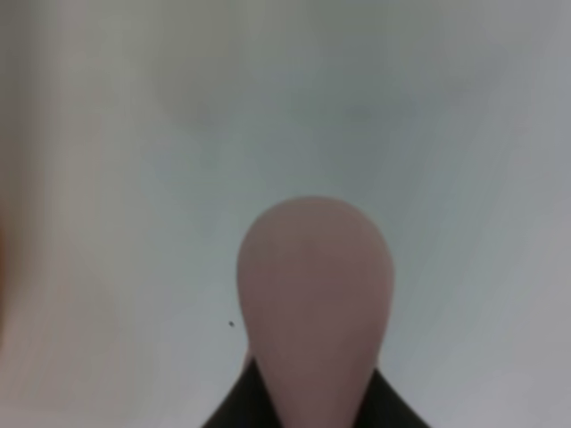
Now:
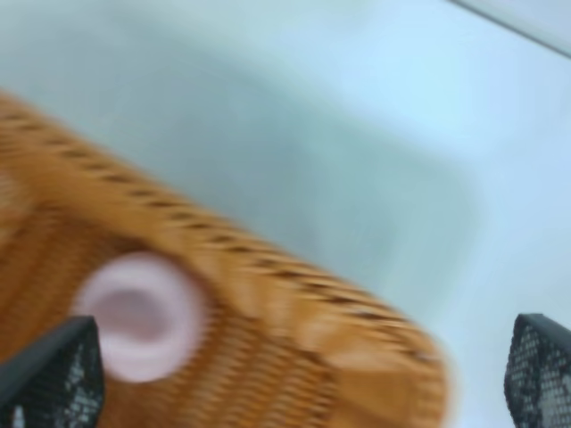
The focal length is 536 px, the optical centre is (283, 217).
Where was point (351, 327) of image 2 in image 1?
out of view
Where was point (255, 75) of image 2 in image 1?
out of view
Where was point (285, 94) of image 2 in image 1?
out of view
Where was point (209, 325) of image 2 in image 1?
out of view
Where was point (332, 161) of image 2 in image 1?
out of view
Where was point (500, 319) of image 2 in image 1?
[137, 83]
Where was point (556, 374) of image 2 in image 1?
on the gripper
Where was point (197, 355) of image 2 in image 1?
out of view
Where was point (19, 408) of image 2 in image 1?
on the gripper
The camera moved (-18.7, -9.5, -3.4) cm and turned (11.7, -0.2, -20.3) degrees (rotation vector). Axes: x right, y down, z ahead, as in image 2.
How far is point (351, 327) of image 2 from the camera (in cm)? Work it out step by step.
Match in image 1: out of view, so can't triangulate
Estimated depth ≈ 23.9 cm
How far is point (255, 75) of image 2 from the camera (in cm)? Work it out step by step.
Match in image 1: out of view, so can't triangulate
Estimated depth ≈ 34.2 cm
